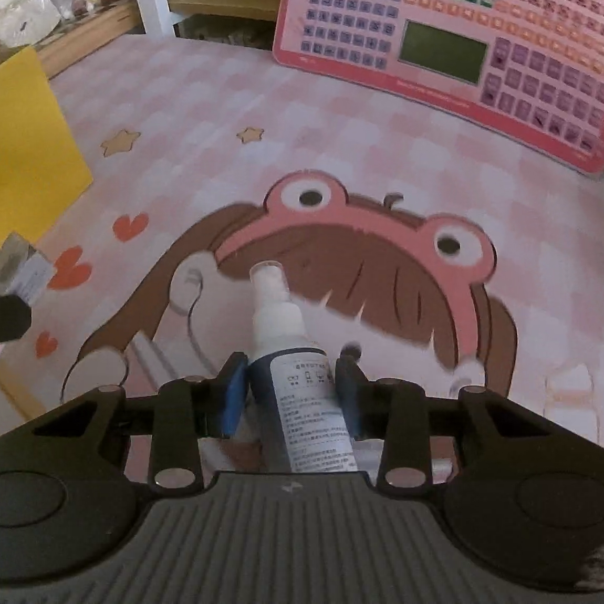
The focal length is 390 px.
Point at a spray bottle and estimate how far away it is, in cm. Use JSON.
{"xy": [301, 417], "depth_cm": 11.2}
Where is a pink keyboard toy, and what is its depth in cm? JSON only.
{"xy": [511, 26], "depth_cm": 22.1}
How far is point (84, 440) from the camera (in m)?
0.064
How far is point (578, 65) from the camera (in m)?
0.206
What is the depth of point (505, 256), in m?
0.203
